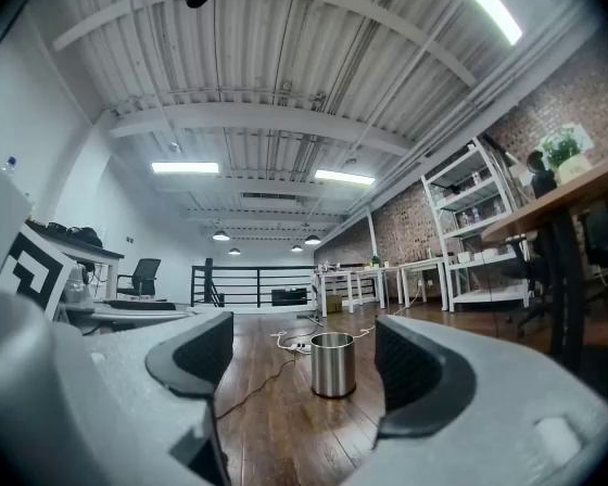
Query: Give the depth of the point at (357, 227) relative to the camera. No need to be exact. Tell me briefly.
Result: It's 5.0 m away.
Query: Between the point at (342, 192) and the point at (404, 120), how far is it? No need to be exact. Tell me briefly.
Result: 2.2 m or so.
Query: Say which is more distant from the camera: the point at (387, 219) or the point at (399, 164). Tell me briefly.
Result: Looks like the point at (387, 219).
